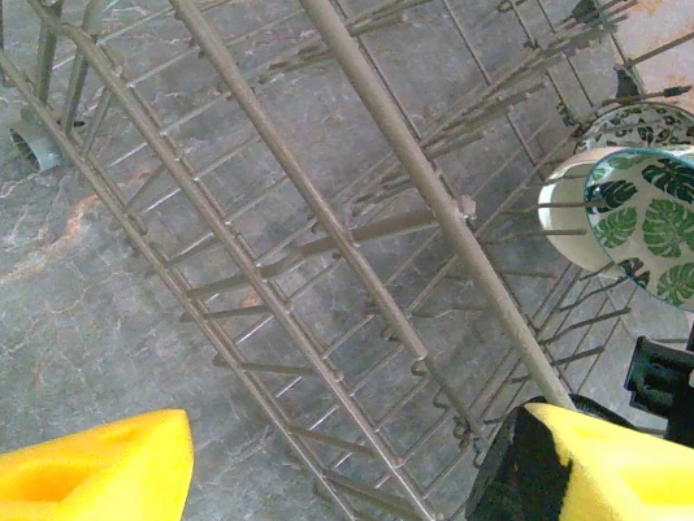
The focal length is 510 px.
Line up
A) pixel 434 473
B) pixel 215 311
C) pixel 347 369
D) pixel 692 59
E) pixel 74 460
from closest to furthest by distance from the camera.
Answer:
pixel 74 460
pixel 215 311
pixel 347 369
pixel 434 473
pixel 692 59

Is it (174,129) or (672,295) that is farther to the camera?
(672,295)

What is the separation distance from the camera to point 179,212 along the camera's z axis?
317 mm

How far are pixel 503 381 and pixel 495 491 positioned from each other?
245mm

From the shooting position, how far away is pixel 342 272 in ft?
1.23

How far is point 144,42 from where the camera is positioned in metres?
0.32

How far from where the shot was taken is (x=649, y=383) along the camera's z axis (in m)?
0.27

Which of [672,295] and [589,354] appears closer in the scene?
[672,295]

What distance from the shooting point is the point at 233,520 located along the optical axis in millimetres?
307

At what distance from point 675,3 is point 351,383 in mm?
650

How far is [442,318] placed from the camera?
0.42 m

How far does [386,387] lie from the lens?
380 mm

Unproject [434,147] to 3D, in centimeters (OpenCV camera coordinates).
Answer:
(7.7, -9.9, 44.5)

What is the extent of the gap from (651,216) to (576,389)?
207mm

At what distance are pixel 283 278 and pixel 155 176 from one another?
0.370 ft

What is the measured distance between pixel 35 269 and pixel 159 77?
0.14 m

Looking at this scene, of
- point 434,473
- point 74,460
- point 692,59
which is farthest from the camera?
point 692,59

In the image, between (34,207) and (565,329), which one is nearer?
(34,207)

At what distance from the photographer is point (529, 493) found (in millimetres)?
87

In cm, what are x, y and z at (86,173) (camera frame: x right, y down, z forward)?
(-14.6, -4.9, 28.2)

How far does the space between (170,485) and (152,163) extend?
0.860 ft

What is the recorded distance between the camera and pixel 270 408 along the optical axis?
0.33 m

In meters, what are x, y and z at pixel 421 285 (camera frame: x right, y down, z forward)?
(0.060, 0.020, 0.414)
